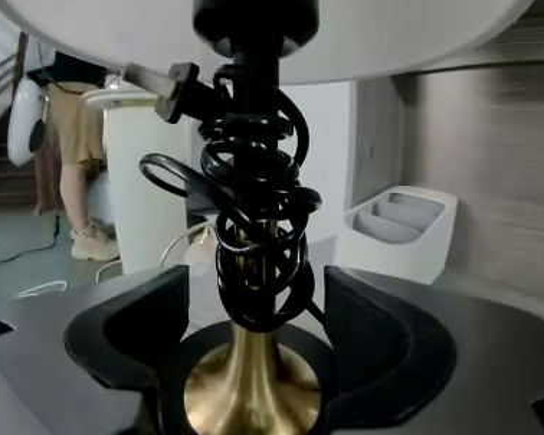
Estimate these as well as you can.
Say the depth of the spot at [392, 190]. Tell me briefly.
The camera is separated from the spot at [392, 190] by 301 mm.
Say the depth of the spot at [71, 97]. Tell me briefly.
The camera is separated from the spot at [71, 97] by 649 mm.
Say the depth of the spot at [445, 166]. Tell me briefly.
The camera is separated from the spot at [445, 166] by 272 mm.
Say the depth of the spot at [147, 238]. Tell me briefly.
The camera is separated from the spot at [147, 238] by 725 mm.
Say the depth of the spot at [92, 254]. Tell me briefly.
The camera is separated from the spot at [92, 254] by 948 mm.
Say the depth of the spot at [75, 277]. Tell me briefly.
The camera is separated from the spot at [75, 277] by 817 mm.
